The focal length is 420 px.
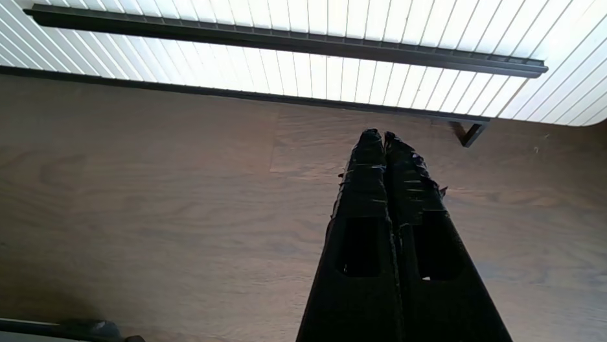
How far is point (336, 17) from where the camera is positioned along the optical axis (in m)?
0.45

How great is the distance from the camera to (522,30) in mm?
420

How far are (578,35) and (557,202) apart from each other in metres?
0.36

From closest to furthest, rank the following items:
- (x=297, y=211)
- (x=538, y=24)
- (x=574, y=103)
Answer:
1. (x=538, y=24)
2. (x=574, y=103)
3. (x=297, y=211)

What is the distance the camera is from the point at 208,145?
0.74 m

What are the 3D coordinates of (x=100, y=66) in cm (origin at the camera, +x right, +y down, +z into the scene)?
(-29.0, -15.0, 62.7)

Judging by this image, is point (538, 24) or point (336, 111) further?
point (336, 111)

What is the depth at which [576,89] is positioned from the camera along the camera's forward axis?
0.50 metres

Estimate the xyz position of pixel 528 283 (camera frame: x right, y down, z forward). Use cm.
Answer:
(36.3, 18.2, 63.8)

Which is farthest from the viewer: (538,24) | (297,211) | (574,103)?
(297,211)

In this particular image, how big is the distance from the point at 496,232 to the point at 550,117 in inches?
8.04

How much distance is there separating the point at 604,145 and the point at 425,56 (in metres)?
0.48

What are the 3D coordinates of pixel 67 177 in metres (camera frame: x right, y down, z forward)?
(-0.393, 0.011, 0.735)

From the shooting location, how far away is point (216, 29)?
486mm

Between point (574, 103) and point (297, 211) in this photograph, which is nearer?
point (574, 103)

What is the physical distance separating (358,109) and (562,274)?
44.0 cm

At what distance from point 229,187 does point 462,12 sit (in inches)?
17.96

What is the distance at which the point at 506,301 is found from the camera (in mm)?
633

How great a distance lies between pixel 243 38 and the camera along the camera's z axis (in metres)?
0.49

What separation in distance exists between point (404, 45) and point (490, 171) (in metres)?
0.34

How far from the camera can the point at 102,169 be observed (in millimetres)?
737

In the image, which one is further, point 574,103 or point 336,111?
point 336,111

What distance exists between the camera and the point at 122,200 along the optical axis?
71.5 centimetres
